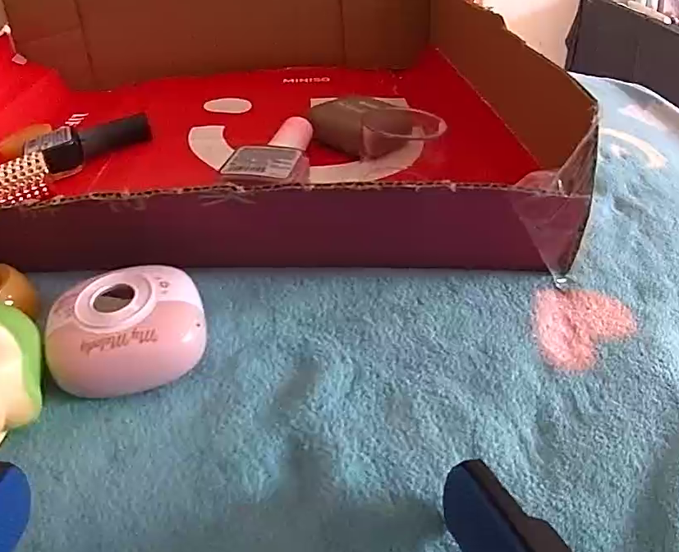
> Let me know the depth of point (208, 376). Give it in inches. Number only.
5.7
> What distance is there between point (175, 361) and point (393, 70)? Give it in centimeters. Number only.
32.4
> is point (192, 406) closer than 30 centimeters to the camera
Yes
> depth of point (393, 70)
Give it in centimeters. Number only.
37.9
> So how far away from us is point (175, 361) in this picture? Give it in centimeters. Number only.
13.2
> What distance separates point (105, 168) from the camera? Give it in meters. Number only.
0.244
